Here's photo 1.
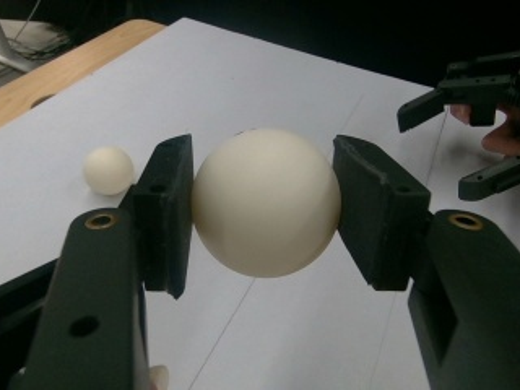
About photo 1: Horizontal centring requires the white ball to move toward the right.
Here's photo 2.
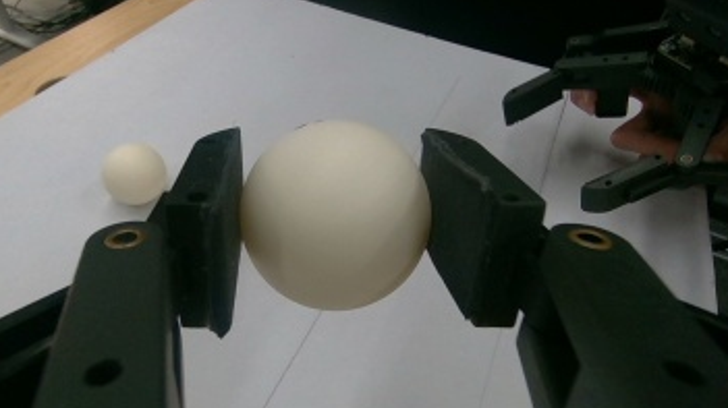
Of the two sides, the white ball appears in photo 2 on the left.
